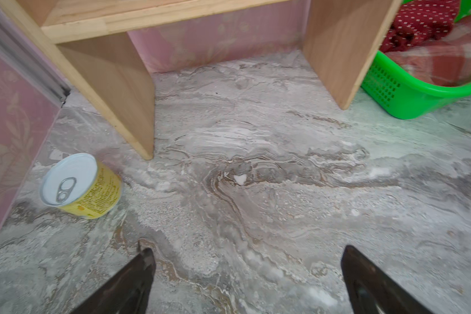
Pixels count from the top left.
Q: Please estimate how far the basket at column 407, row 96 lies ahead of the gripper tips along its pointing axis. Use a full sentence.
A: Along where the gripper points, the separation between its tips and the basket is 252 mm.
Q: Please estimate how far the yellow can lies ahead of the gripper tips along its pointing axis. Use a full sentence.
A: Along where the gripper points, the separation between its tips and the yellow can is 143 mm.
Q: which way in the cam pic up or down so the jaws face the basket
Use a full sentence.
A: For pointing at the basket, the required shift in the wrist image is up.
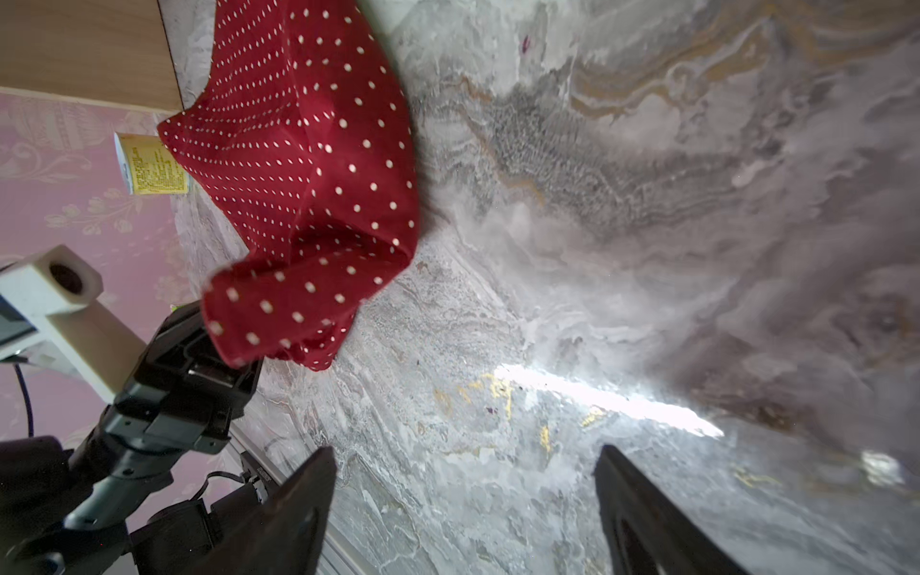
Q: Please estimate how far the dotted cloth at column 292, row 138 lies ahead of the gripper tips along its pointing axis. Use a full sentence.
A: Along where the gripper points, the separation between its tips and the dotted cloth is 161 mm.
Q: which way in the cam pic up or down so the jaws face the dotted cloth
Use a full sentence.
A: For pointing at the dotted cloth, the required shift in the wrist image is up.
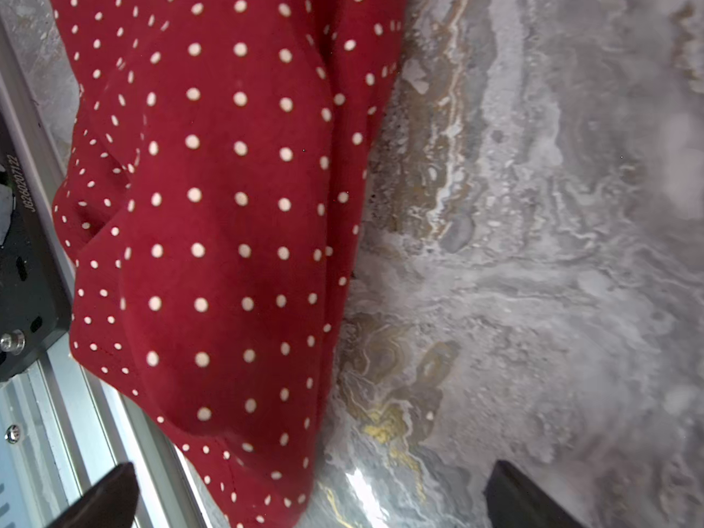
Q: Please estimate how far the dotted cloth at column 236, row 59 lies ahead of the gripper tips along its pointing axis. Use a full sentence.
A: Along where the gripper points, the separation between its tips and the dotted cloth is 55 mm.
Q: which way in the cam pic up or down so the jaws face the dotted cloth
Use a full sentence.
A: For pointing at the dotted cloth, the required shift in the wrist image is up.
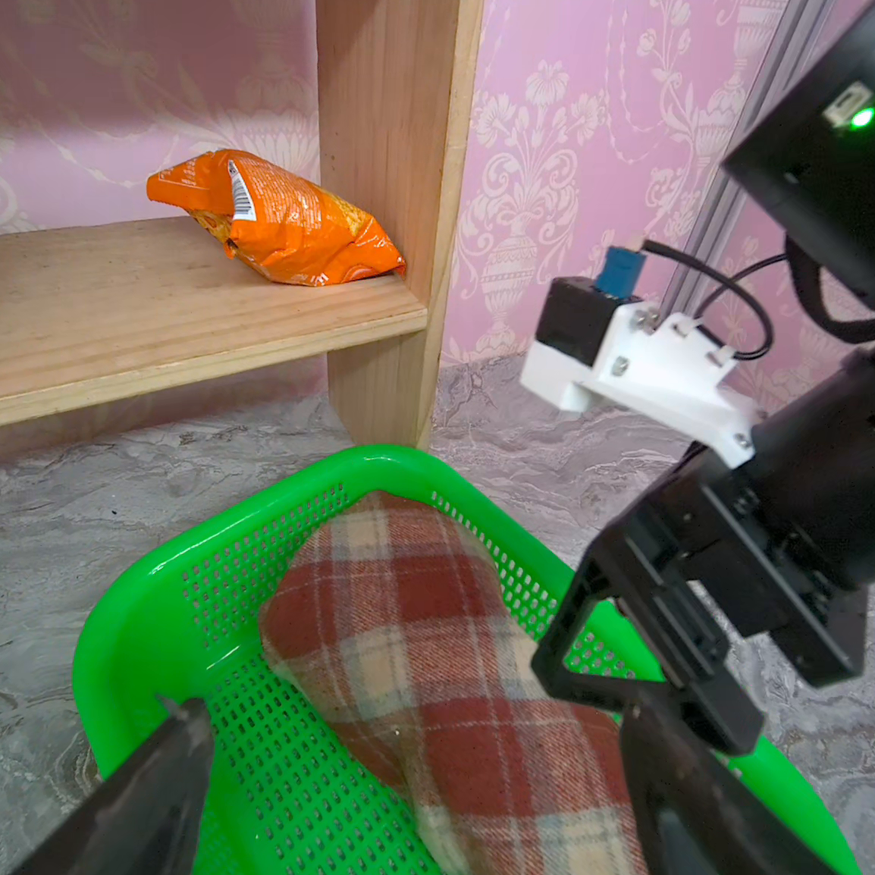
Q: Please estimate how far the green basket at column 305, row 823 lies ahead of the gripper tips along its pointing axis. Use a full sentence.
A: Along where the gripper points, the separation between its tips and the green basket is 113 mm.
Q: which way in the cam pic up or down so the jaws face the green basket
Use a full sentence.
A: For pointing at the green basket, the required shift in the wrist image is down.
